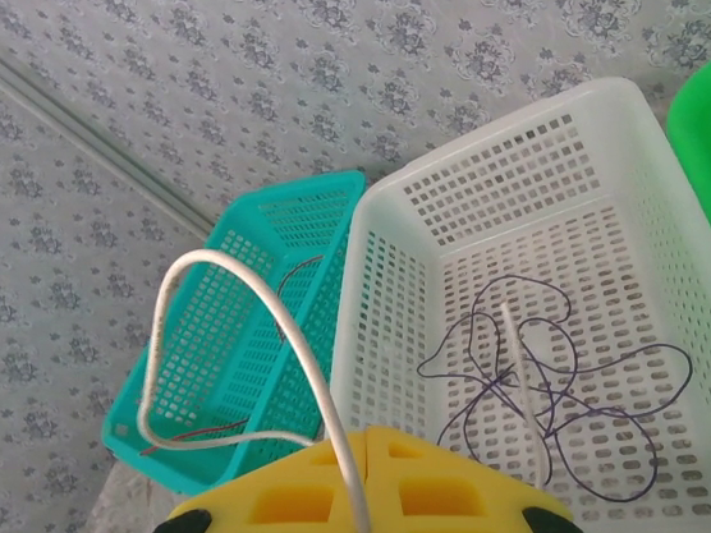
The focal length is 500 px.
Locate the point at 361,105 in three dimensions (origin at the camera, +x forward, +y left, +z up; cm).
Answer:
(61.7, -0.7, 20.0)

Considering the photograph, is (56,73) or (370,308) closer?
(370,308)

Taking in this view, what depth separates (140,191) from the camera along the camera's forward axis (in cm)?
86.4

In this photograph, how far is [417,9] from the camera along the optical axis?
0.494m

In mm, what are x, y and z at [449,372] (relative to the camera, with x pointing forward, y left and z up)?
(447, -84, -95)

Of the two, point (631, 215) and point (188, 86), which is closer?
point (631, 215)

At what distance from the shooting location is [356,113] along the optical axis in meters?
0.631

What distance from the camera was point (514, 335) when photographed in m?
0.418

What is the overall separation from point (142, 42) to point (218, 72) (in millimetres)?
100

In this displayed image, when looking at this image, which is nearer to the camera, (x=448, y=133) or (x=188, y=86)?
(x=448, y=133)

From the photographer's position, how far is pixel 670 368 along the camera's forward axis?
339mm

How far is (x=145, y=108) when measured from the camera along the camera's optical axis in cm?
73.2

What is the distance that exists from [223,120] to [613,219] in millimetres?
526

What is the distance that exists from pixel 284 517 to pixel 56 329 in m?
0.795

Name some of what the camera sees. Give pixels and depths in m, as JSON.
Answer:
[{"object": "white basket", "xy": [512, 169], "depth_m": 0.454}, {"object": "teal basket", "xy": [313, 207], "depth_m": 0.619}]

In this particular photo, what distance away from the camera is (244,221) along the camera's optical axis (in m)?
0.691

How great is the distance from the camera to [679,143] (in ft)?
1.062

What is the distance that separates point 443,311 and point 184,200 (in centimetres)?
59.6
